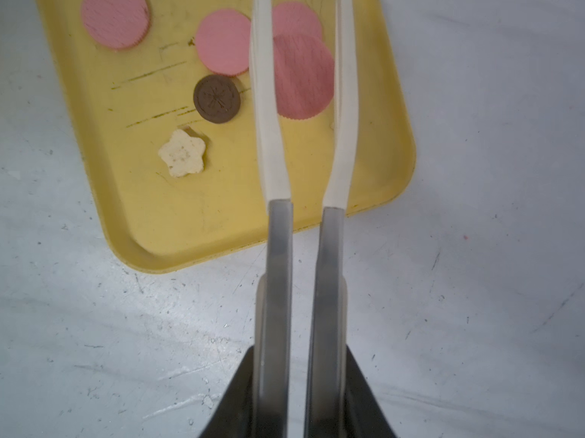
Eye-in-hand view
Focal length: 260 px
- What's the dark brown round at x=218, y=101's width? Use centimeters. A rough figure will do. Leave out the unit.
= 3
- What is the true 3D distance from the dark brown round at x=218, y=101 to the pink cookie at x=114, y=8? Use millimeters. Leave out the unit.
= 89
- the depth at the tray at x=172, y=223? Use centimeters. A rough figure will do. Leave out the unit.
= 18
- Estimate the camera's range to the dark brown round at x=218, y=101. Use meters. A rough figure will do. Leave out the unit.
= 0.17
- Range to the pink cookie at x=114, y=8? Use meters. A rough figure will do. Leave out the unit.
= 0.17
